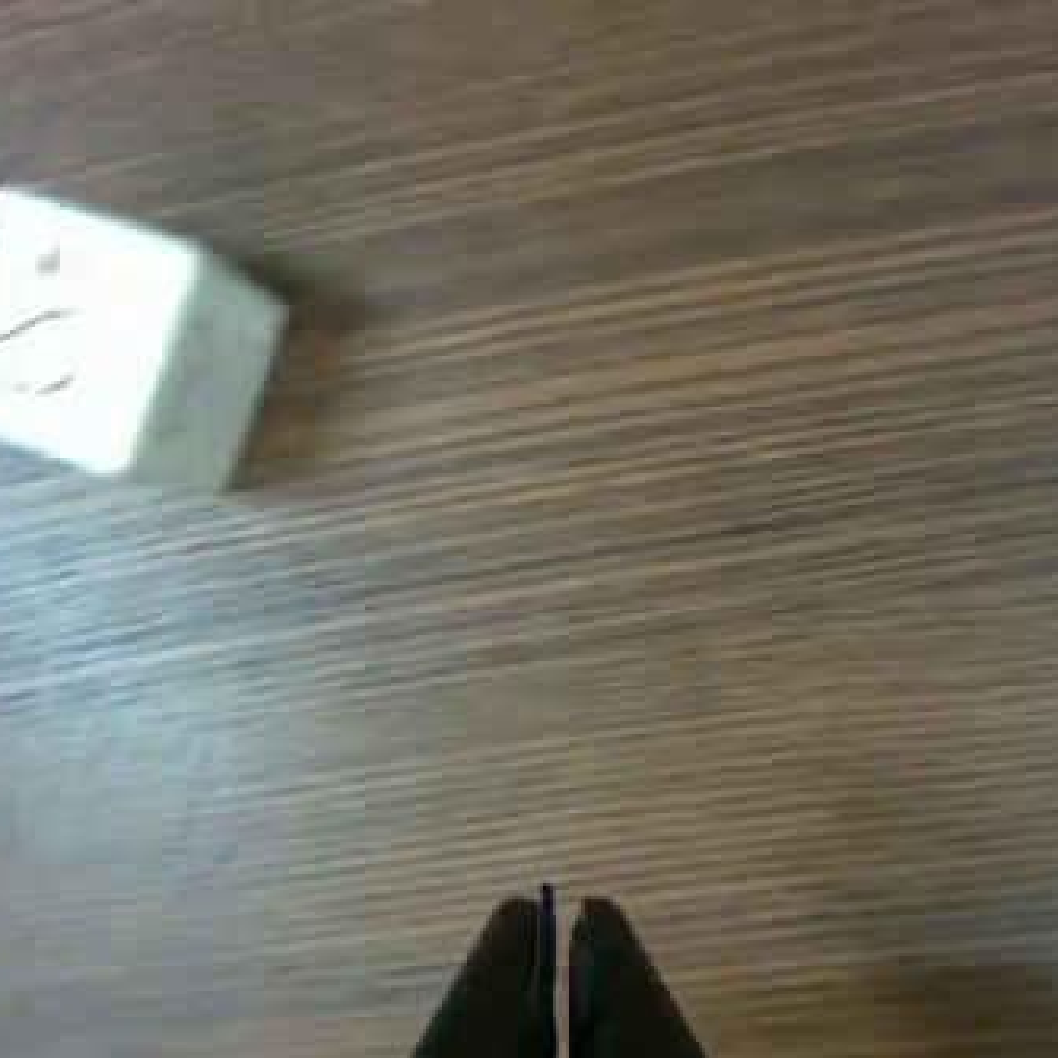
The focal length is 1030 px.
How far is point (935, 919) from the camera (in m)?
0.145
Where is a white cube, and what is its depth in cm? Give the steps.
Pixel: (112, 335)
Opposite edges: (70, 463), (145, 227)
Span in the image = sqrt((145 - 70)^2 + (463 - 227)^2) = 248 px
Real span: about 3.1 cm
Distance = focal length * real span / span in the image = 1030 * 3.1 / 248 = 12.9 cm
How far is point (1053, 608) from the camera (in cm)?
14.4
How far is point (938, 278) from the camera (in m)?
0.146
